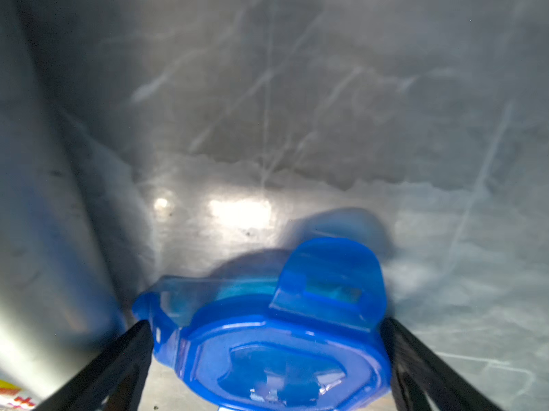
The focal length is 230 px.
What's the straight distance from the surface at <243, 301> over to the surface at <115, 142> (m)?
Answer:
It's about 0.06 m.
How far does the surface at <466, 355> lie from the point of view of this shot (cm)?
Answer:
Its depth is about 11 cm.
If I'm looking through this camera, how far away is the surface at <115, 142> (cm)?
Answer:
Roughly 6 cm from the viewpoint.
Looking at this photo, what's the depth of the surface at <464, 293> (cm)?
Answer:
It's 9 cm away.
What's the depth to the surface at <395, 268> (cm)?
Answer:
Its depth is about 8 cm.
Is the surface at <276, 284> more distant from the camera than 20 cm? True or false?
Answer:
False.
